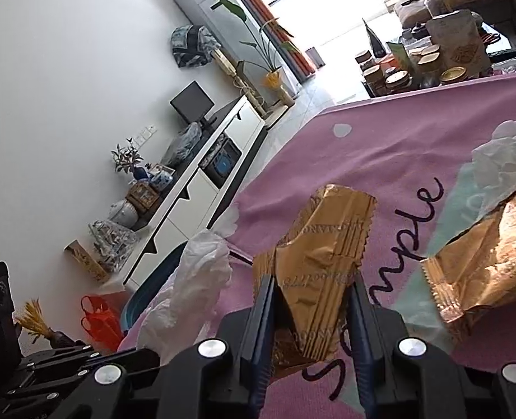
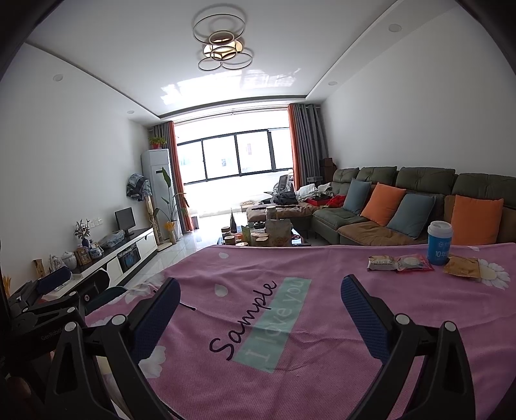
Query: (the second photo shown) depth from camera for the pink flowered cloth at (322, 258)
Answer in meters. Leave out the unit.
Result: 0.39
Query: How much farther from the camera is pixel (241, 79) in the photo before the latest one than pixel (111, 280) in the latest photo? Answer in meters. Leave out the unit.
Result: 1.67
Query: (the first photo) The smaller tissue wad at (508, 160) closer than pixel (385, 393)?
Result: No
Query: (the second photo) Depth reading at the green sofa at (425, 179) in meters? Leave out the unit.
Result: 1.20
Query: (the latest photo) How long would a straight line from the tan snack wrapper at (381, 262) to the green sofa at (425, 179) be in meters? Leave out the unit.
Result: 1.53
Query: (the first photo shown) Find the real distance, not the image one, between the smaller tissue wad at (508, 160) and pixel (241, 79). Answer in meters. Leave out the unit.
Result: 3.32
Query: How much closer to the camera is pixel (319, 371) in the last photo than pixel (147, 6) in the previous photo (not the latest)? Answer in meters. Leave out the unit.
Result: 2.66
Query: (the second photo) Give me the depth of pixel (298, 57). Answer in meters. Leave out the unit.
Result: 1.74
